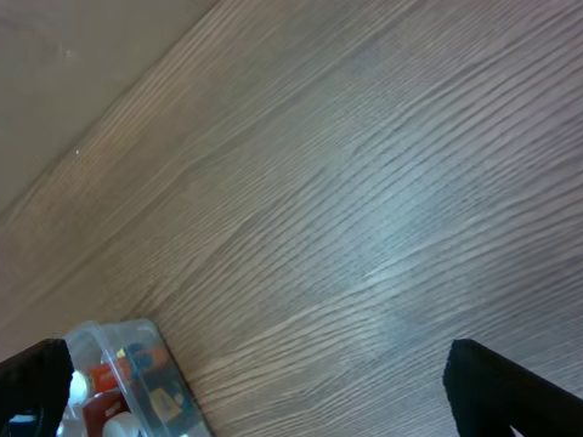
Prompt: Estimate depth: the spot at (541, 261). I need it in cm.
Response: about 36.1 cm

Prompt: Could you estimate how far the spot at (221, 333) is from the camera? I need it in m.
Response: about 0.468 m

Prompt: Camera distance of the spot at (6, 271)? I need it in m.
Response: about 0.611 m

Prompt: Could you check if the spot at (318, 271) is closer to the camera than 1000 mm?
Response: yes

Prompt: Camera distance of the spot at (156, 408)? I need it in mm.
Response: about 437 mm

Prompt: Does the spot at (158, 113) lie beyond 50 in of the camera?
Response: no

